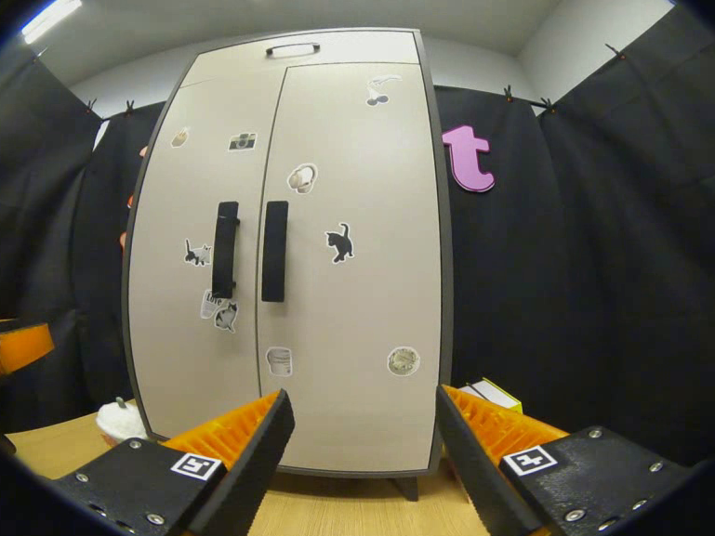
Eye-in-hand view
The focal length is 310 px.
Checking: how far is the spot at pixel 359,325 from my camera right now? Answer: It's roughly 40 cm from the lens.
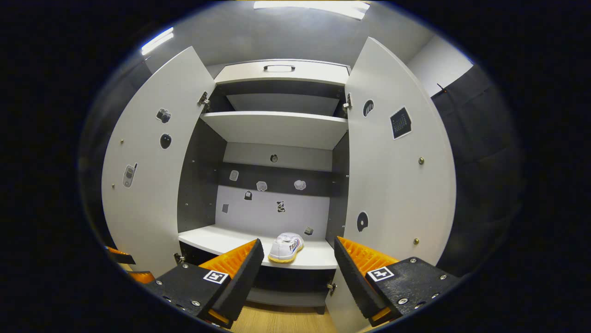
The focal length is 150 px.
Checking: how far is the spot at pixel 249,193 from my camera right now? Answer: It's roughly 59 cm from the lens.
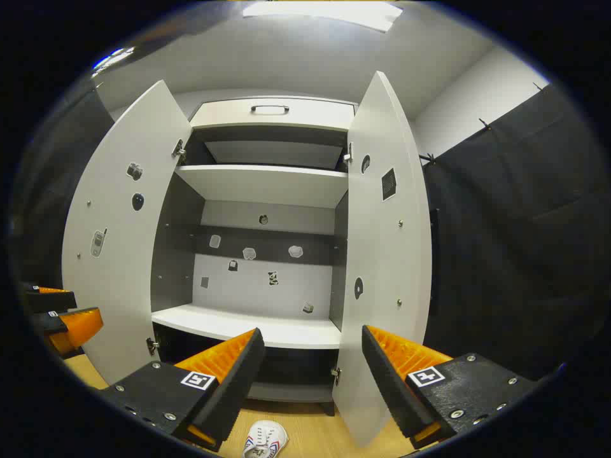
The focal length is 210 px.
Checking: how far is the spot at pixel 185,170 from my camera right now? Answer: It's roughly 48 cm from the lens.
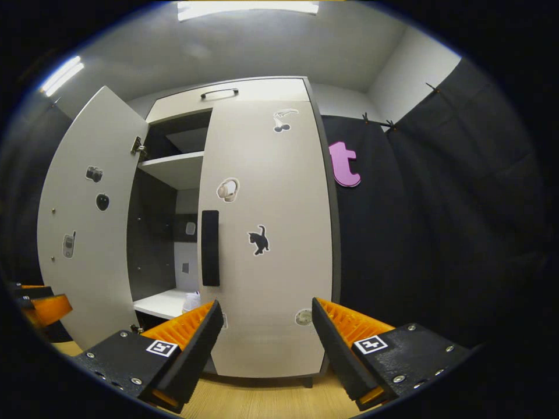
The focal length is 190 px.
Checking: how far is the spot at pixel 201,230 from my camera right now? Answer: It's roughly 29 cm from the lens.
